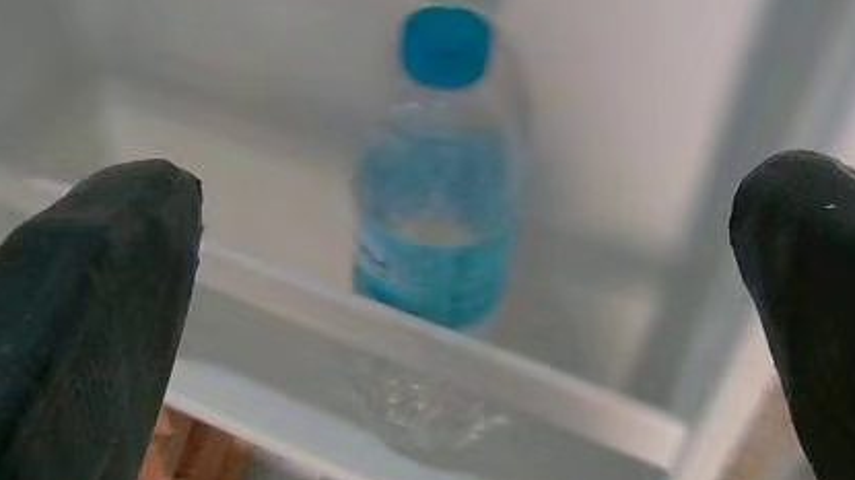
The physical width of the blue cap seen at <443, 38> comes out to 1.1 in.
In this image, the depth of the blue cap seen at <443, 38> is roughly 10.6 in.
